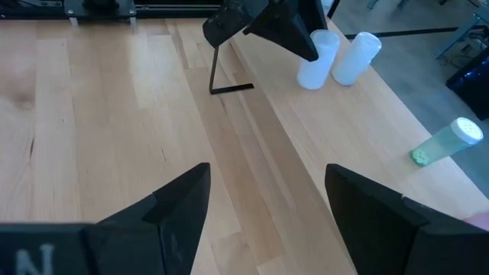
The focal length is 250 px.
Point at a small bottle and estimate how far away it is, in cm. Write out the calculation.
Pixel: (461, 134)
Endpoints: (439, 130), (451, 154)
Size in the image = √((451 - 439)² + (154 - 130)²) = 27 px
True size ≈ 2.6 cm
Depth = focal length · true size / size in the image = 250 · 2.6 / 27 = 24.1 cm
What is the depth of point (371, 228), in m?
0.08
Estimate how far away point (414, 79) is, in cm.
226.7
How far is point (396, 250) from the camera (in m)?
0.07
